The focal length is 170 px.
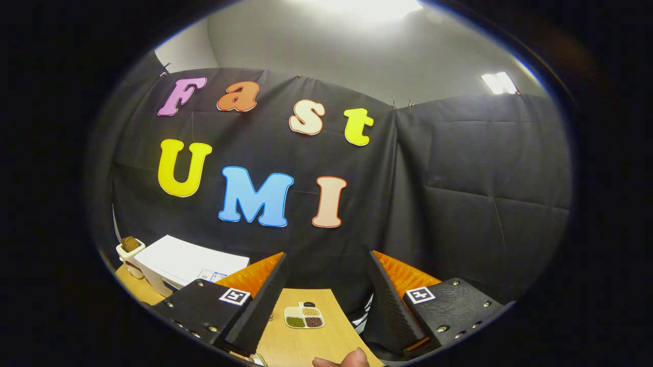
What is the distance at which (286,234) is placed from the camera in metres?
0.684

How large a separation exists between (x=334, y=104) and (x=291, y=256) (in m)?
0.907

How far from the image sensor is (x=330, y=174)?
0.759 m

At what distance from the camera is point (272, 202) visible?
658 mm

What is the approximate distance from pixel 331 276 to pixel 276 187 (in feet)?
2.003

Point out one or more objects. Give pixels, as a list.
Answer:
- dish [303, 317]
- toaster-like box [130, 255]
- oven [183, 267]

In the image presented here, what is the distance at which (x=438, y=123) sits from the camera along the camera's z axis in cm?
67.1

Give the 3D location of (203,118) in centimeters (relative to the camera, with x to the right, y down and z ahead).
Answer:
(-56.3, -35.4, 51.2)

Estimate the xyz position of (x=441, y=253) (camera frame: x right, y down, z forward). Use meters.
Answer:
(0.504, 0.331, 0.534)

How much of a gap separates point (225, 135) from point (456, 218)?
1064mm

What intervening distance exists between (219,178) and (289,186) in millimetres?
313

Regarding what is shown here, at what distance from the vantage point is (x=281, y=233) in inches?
26.56

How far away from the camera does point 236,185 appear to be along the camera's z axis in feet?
1.966

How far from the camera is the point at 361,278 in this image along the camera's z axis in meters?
0.841

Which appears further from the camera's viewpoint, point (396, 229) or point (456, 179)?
point (396, 229)

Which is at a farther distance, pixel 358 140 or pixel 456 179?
pixel 358 140

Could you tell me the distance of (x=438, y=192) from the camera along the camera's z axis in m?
0.624

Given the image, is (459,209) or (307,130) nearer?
(459,209)
